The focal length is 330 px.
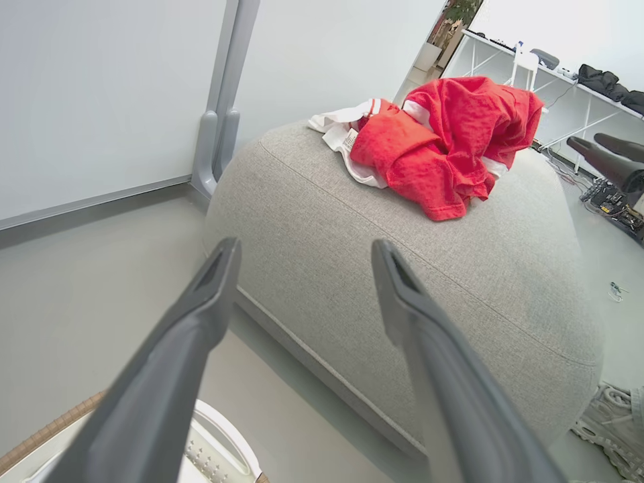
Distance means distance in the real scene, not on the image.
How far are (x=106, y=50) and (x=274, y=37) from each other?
36.8 cm

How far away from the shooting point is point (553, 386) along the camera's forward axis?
0.361m

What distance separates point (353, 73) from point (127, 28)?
0.755m

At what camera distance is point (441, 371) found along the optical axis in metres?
0.068

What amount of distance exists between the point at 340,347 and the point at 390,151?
26.3 cm

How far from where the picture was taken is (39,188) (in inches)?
19.24

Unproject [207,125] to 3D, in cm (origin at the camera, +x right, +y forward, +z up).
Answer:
(-24.5, 68.2, 25.1)

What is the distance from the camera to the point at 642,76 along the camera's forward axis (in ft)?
9.792

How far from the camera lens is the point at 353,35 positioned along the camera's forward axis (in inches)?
36.07

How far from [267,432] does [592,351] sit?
1.414ft

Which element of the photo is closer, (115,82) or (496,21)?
(115,82)

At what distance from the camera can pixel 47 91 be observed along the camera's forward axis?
41.3cm

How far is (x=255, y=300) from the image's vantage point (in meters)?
0.511

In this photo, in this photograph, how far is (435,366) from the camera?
69 mm

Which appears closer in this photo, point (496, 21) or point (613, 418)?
point (613, 418)

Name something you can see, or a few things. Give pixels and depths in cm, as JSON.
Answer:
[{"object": "seat", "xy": [484, 295], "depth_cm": 37.8}, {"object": "clothing", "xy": [437, 140], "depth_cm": 41.4}]

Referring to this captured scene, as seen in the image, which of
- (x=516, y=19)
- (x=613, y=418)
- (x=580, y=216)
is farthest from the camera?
(x=516, y=19)

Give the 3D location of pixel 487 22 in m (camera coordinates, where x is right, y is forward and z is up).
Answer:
(1.839, 3.603, 2.433)
